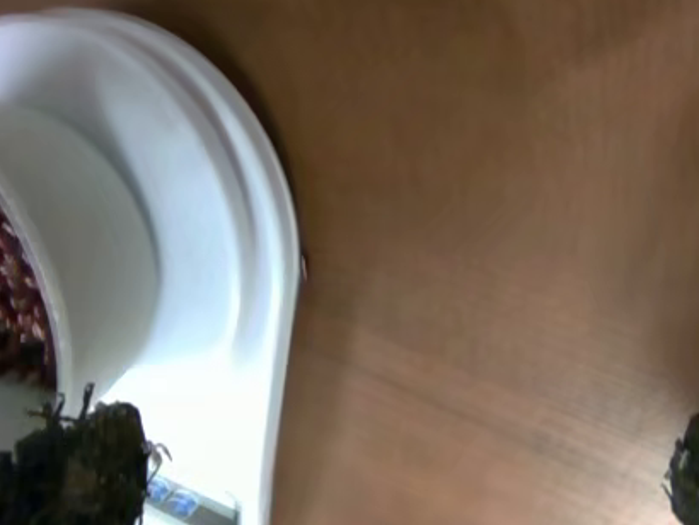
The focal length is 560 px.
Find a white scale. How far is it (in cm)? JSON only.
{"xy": [79, 63], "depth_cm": 16.6}
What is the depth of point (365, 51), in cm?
17.8
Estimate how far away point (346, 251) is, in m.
0.198
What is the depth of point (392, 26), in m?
0.174
